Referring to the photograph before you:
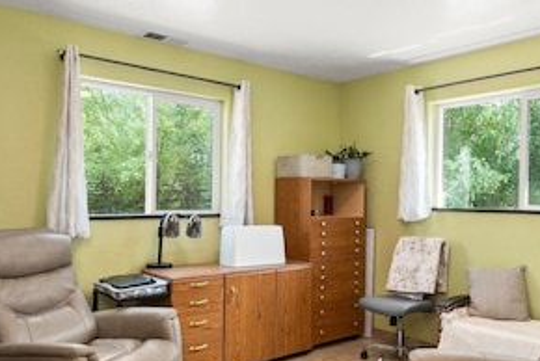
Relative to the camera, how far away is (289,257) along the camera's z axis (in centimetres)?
427

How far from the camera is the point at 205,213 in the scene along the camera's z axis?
163 inches

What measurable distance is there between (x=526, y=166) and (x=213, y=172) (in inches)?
98.7

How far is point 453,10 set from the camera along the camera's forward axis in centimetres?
300

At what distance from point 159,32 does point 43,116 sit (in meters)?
0.98

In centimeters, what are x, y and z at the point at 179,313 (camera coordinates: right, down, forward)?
(-59, 91, 334)

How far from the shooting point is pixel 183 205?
4.09 m

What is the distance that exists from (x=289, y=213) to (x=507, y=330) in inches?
80.8

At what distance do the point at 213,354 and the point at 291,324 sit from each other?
72 cm

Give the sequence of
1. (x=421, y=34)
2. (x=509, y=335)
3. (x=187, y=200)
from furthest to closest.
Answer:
(x=187, y=200)
(x=421, y=34)
(x=509, y=335)

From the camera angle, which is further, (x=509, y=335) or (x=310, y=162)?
(x=310, y=162)

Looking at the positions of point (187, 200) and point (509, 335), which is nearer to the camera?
point (509, 335)

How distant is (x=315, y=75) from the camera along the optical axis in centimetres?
472

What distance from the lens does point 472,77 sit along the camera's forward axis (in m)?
3.73

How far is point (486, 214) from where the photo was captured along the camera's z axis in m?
3.60

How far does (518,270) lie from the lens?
3.24 meters

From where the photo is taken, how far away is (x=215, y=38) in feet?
12.3

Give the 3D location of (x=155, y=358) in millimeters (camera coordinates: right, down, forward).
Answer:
(-589, 948, 2619)

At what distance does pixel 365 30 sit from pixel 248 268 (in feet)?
6.42

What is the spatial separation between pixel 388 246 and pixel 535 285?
53.2 inches

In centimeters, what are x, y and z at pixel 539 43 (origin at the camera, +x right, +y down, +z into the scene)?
(192, -97, 331)

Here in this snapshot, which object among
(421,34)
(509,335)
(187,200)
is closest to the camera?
(509,335)
